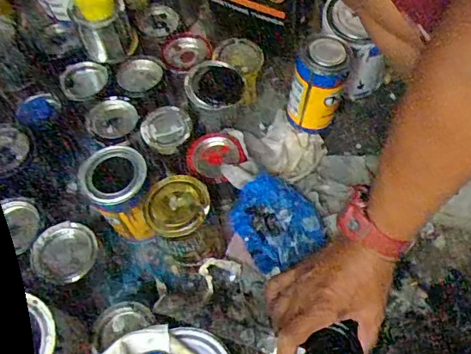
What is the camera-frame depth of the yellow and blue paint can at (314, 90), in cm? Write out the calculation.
Edges: (328, 35), (303, 132)
Physical size across the view ≈ 13.9 cm
Size in pixels = √((328 - 303)² + (132 - 35)²) = 100 px
Focal length ≈ 490 px
Distance from the camera = focal length · physical size / size in pixels = 490 · 13.9 / 100 = 68.1 cm
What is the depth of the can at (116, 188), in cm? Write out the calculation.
Edges: (127, 146), (127, 240)
Physical size across the view ≈ 11.6 cm
Size in pixels = 240 - 146 = 94 px
Distance from the camera = focal length · physical size / size in pixels = 490 · 11.6 / 94 = 60.5 cm
